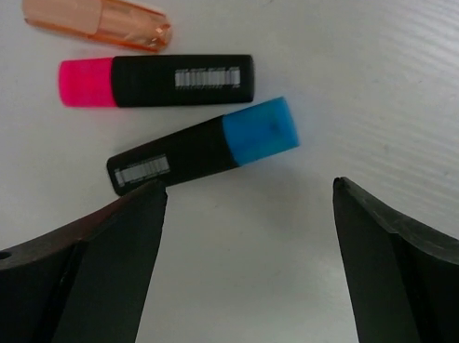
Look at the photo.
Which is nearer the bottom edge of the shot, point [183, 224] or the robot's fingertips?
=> Point [183, 224].
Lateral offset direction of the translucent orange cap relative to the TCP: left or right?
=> Left.
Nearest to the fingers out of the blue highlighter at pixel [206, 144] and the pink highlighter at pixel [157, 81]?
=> The blue highlighter.
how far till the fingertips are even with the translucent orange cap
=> 0.093 meters.
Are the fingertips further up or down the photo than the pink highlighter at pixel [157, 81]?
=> Down.
